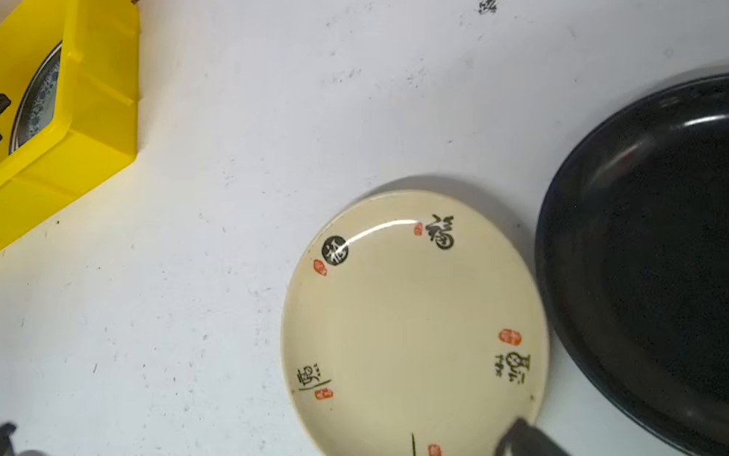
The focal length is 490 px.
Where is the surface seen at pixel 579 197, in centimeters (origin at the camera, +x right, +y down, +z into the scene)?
(9.9, -1.6, 26.3)

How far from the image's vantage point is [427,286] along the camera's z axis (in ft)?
0.99

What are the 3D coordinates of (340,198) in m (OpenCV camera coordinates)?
(-0.019, -0.020, 0.346)

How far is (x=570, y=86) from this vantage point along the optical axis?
0.965 feet

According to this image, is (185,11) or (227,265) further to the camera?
(185,11)

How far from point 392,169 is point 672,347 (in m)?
0.16

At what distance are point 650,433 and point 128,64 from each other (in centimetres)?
52.0

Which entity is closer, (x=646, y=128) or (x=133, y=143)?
(x=646, y=128)

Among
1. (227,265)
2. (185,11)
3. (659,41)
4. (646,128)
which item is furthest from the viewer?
(185,11)

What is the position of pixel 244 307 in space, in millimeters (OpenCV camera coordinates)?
(-90, 54, 361)

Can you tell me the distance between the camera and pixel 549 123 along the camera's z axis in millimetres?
295

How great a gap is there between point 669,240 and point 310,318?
7.45 inches

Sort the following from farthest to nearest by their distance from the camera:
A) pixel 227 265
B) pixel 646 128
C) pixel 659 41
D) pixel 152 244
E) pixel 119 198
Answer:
pixel 119 198
pixel 152 244
pixel 227 265
pixel 659 41
pixel 646 128

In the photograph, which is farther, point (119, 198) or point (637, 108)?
point (119, 198)

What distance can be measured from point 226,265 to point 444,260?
171 mm

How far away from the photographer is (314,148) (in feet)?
1.21

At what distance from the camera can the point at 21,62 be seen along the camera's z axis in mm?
568

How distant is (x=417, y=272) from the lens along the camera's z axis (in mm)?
307

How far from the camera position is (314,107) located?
1.238 ft

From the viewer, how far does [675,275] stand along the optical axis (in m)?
0.25

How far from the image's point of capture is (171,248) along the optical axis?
414mm

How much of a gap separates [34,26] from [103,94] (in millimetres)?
207

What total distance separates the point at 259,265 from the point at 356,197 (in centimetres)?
8.9
